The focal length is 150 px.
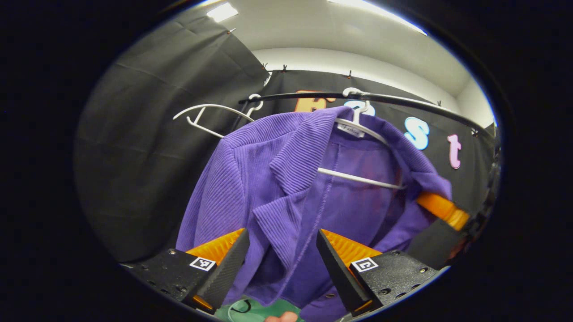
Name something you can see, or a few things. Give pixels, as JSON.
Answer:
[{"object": "empty white hanger", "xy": [207, 117]}, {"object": "purple corduroy jacket", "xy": [277, 179]}, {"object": "black rail", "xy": [403, 101]}]

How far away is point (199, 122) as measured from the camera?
67.7 cm

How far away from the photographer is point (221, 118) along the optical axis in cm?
81.3

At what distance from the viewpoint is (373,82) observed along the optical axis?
71.6 cm

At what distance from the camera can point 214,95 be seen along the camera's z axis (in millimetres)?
707

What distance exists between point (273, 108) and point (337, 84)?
51.7cm

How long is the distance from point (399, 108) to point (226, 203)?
100.9 cm

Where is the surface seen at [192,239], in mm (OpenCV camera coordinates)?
(-122, 113, 131)

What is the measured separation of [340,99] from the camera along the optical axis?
31.01 inches

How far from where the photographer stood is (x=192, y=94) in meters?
0.577

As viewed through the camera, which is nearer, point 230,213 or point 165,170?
point 230,213

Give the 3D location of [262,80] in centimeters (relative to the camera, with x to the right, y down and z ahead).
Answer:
(-20.0, -81.7, 104.7)

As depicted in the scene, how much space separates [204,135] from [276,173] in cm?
76.4

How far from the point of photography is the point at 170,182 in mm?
582

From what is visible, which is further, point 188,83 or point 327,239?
point 188,83

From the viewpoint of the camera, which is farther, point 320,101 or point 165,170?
point 320,101

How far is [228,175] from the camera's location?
14.1 centimetres

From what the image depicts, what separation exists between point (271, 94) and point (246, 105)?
2.269ft
